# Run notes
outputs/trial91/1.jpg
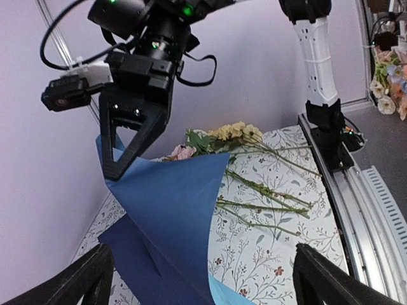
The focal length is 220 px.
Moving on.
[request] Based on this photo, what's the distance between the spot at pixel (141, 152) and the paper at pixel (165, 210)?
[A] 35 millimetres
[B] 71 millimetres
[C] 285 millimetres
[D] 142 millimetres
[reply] [B]
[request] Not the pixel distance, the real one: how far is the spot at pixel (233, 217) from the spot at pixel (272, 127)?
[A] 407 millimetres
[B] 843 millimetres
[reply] [A]
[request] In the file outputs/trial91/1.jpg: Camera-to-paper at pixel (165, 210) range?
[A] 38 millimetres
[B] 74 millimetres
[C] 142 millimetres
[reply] [C]
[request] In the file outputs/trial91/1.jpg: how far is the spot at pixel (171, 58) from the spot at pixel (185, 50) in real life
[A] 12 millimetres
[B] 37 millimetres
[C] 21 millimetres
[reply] [B]
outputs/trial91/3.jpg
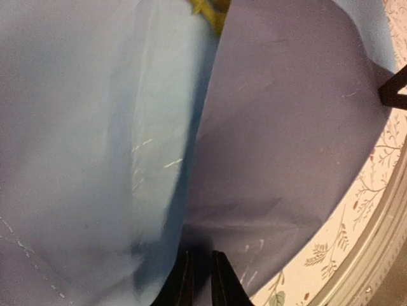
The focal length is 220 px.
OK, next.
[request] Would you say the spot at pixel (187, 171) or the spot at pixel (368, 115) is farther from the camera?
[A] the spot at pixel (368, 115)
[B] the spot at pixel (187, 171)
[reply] [A]
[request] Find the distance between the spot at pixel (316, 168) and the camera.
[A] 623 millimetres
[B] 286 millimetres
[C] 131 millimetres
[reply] [C]
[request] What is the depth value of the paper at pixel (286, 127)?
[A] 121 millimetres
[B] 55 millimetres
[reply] [A]
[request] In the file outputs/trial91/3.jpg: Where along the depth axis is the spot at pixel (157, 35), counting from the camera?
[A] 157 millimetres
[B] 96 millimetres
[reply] [B]
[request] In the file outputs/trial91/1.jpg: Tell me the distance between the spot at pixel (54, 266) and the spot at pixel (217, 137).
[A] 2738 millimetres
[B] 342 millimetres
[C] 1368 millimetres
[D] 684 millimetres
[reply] [D]
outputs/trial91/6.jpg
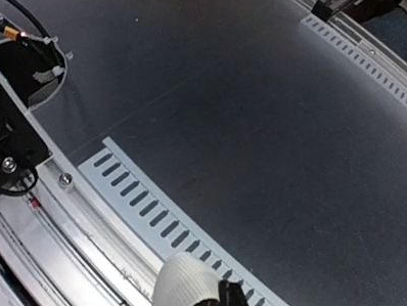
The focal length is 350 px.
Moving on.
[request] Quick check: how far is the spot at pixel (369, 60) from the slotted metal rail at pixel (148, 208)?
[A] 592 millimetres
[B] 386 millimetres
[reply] [B]
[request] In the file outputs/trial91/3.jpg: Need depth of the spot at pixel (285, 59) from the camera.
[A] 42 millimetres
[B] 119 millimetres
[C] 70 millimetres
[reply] [B]
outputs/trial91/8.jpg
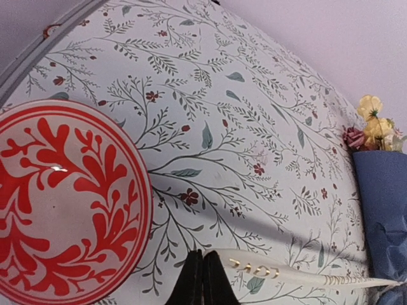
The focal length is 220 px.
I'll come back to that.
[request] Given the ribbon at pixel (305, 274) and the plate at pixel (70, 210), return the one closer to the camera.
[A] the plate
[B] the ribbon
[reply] [A]
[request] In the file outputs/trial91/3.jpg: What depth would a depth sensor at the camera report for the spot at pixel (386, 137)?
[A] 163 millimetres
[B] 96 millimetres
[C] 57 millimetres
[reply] [A]
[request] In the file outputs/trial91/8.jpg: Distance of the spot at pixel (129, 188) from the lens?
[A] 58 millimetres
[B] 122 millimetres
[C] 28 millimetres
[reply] [B]
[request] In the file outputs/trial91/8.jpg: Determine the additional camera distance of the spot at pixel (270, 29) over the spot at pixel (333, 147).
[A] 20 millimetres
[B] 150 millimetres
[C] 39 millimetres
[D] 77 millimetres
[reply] [D]
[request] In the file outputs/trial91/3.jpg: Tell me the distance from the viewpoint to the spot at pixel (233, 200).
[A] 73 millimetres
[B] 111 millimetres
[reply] [B]
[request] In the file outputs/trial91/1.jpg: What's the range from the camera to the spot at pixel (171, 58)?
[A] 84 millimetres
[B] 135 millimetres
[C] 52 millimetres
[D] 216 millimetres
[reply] [D]
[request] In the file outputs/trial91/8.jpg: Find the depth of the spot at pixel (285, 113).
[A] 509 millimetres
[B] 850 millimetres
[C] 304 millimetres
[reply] [C]
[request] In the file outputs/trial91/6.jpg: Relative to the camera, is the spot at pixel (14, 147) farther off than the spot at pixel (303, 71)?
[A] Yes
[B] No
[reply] [B]
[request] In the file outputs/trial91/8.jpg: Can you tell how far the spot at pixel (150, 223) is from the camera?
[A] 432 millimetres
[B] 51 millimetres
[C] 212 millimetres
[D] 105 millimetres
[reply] [D]
